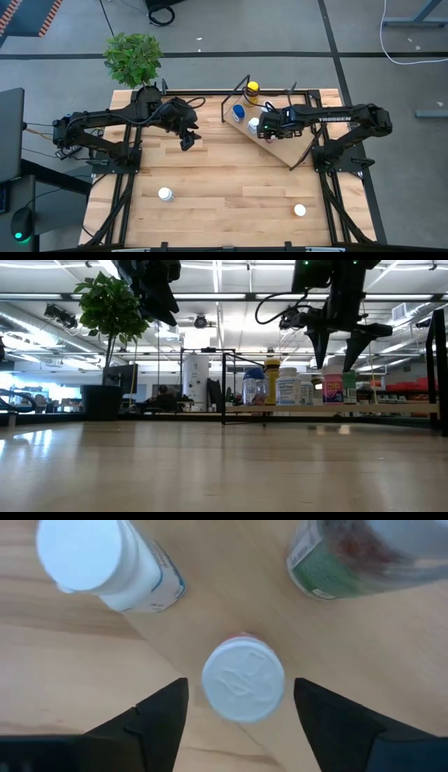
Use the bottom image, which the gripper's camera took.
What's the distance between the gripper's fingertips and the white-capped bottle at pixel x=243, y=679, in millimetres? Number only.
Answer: 6
